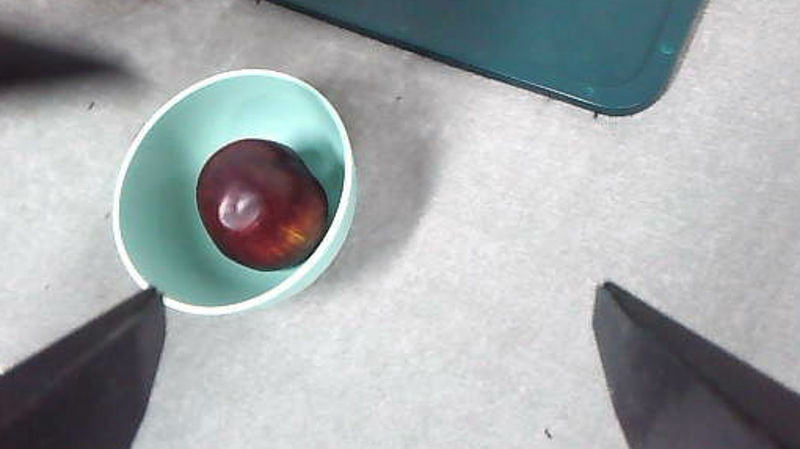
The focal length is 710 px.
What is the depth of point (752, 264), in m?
0.309
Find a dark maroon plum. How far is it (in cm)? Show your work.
Pixel: (261, 201)
Endpoints: (213, 241), (307, 170)
Size in the image = √((307 - 213)² + (241 - 170)²) = 118 px
True size ≈ 5.4 cm
Depth = focal length · true size / size in the image = 710 · 5.4 / 118 = 32.5 cm
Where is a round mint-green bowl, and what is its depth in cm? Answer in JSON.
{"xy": [167, 248], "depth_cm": 36.3}
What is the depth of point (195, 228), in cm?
37.7
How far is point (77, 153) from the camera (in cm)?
43.1
